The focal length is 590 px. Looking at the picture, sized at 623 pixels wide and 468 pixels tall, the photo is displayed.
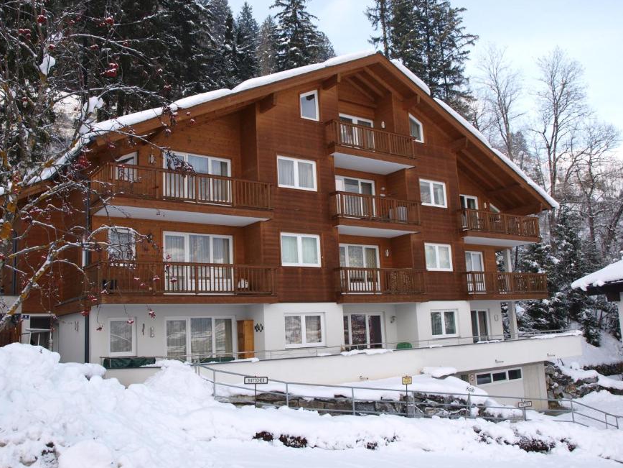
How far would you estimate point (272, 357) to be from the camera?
69.8ft

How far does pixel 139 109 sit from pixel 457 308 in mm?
19075

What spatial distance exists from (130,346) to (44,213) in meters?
12.4

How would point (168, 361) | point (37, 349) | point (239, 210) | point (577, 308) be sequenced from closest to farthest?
point (37, 349) < point (168, 361) < point (239, 210) < point (577, 308)

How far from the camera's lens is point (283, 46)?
4435 cm

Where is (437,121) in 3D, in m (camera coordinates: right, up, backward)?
(6.30, 5.64, -29.83)

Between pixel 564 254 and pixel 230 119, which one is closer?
pixel 230 119

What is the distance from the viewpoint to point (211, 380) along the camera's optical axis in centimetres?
1604

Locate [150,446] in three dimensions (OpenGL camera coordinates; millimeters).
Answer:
(-2794, -3672, -10225)

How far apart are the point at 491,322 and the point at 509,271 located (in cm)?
293

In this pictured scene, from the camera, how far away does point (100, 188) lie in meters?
18.4

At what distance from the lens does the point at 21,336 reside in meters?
21.6

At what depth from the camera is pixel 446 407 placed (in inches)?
718

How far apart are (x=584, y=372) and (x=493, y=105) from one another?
27709mm

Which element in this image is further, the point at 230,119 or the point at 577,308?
the point at 577,308

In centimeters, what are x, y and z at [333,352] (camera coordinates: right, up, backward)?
(85, -463, -2313)

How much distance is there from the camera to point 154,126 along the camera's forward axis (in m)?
19.0

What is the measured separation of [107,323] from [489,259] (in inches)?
815

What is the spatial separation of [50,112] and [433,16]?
43.1 meters

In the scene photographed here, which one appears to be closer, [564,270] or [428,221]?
[428,221]

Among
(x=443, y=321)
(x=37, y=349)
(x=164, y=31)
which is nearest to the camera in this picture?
(x=37, y=349)

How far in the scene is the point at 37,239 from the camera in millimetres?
21933

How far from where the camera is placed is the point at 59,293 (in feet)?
71.3
